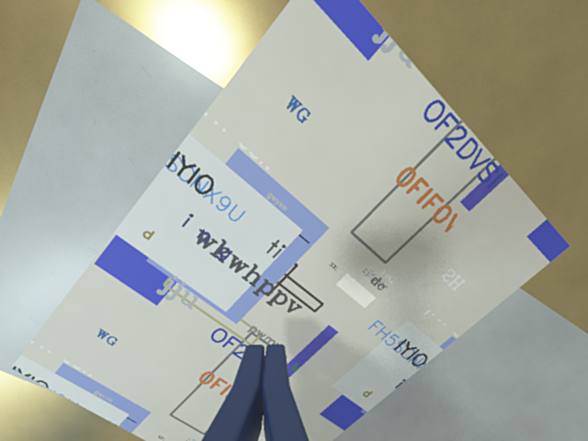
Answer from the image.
Could you tell me how far apart the spot at pixel column 113, row 318 and the spot at pixel column 277, row 75 really are?
A: 6.9 cm B: 11.0 cm C: 17.3 cm
Answer: C
Could you tell me how far apart the spot at pixel column 143, row 356 and the spot at pixel column 469, row 49 really are?
A: 50.3 cm B: 25.9 cm
Answer: B
Could you tell me how far apart the spot at pixel column 468, row 435 and the spot at pixel column 33, row 44 really are?
A: 54.7 cm B: 36.6 cm C: 122.0 cm D: 81.7 cm
Answer: B
distance camera the spot at pixel column 33, row 44
A: 6.0 cm B: 12.5 cm
Answer: B
Let me know the depth of the spot at pixel column 469, row 49.
A: 8.0 cm B: 4.8 cm C: 13.2 cm D: 2.9 cm
Answer: C
